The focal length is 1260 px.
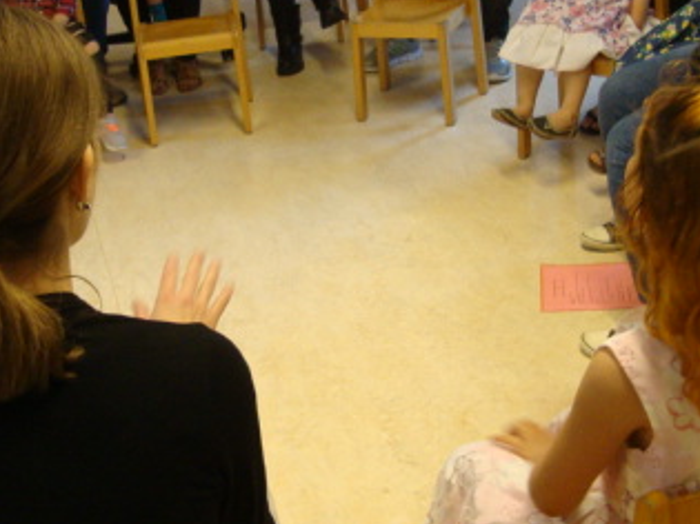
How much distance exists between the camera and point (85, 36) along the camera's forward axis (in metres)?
4.07

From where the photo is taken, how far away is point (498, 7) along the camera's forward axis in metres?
4.33

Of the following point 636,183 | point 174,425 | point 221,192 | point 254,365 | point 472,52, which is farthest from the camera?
point 472,52

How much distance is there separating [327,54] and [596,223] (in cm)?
178

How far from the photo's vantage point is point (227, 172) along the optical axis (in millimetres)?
3782

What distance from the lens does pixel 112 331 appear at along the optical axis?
1092mm

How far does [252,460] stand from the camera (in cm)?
113

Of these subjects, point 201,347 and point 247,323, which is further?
point 247,323

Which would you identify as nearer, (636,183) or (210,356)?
(210,356)

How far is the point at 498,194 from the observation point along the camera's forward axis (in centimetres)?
346

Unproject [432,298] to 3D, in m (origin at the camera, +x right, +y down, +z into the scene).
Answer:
(0.19, 0.08, 2.95)

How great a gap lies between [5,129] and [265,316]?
1.90 meters

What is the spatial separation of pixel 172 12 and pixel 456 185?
5.21 feet

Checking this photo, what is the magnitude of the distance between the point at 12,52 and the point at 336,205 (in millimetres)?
2425

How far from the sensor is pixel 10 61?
107cm

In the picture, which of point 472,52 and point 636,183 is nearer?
point 636,183

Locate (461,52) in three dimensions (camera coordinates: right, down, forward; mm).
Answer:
(407, -771, 4594)

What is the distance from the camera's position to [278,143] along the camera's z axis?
3.95 m

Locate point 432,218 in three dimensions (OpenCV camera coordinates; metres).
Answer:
(0.22, -0.12, 3.35)

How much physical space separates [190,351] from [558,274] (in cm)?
203

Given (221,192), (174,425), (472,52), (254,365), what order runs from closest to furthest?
1. (174,425)
2. (254,365)
3. (221,192)
4. (472,52)

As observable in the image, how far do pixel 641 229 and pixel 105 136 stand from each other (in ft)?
9.34

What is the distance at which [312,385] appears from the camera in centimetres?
267
